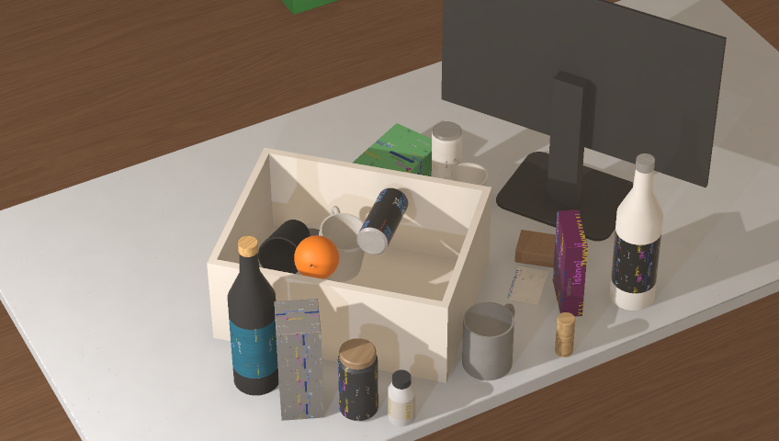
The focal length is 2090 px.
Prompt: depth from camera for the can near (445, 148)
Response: Somewhere near 3.66 m.

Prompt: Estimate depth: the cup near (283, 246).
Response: About 3.54 m.

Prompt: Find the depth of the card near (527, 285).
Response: Looks like 3.57 m.

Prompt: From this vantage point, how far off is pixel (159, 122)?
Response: Maybe 5.26 m.

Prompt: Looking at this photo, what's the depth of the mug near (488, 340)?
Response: It's roughly 3.34 m from the lens.

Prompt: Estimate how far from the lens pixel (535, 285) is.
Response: Maybe 3.57 m.

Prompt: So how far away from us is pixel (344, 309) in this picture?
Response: Pixel (344, 309) sits about 3.35 m away.

